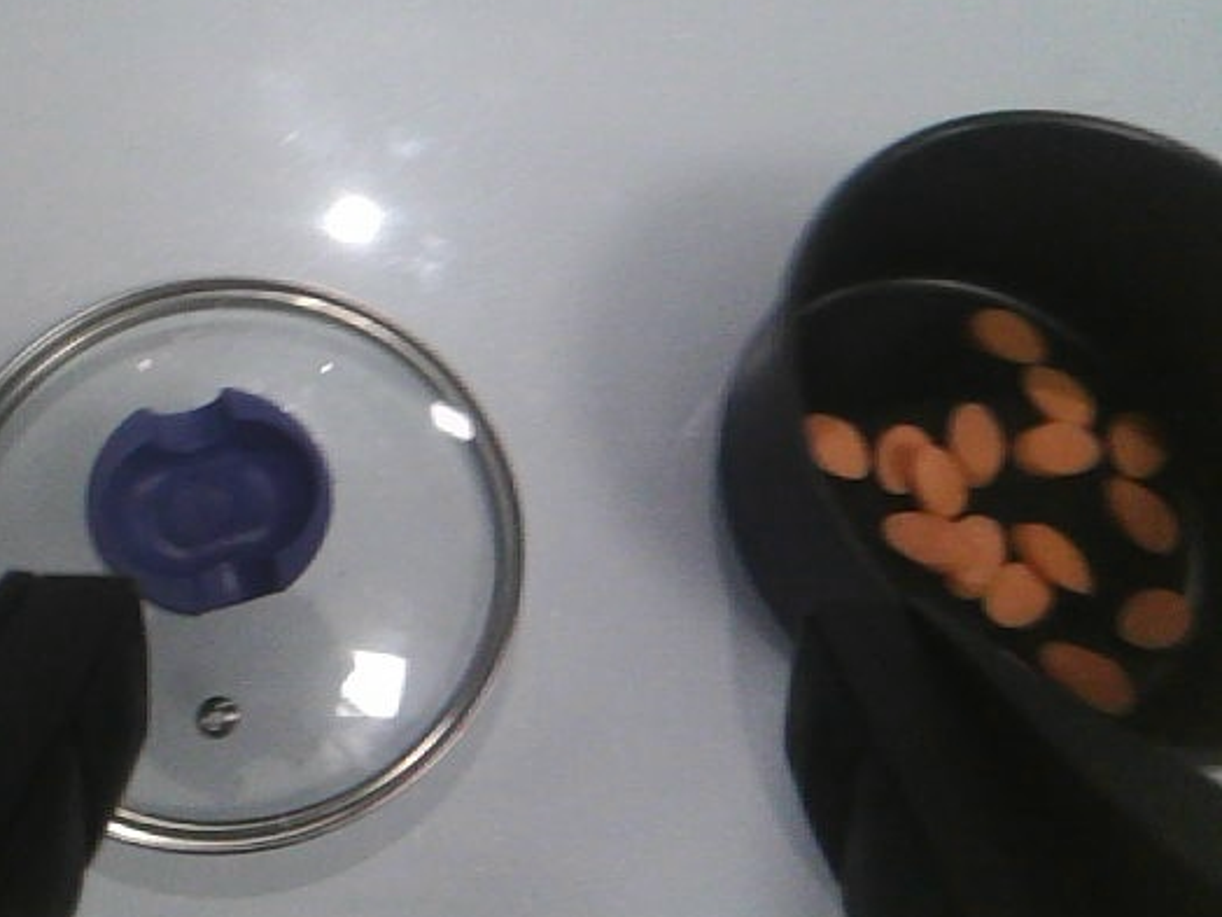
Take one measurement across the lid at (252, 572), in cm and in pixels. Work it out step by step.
True size ≈ 17.6 cm
Edge pixels: (36, 342), (431, 762)
Apparent size = √((431 - 36)² + (762 - 342)²) = 577 px
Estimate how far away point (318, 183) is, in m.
0.390
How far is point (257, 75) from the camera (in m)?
0.404
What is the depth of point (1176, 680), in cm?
33.5
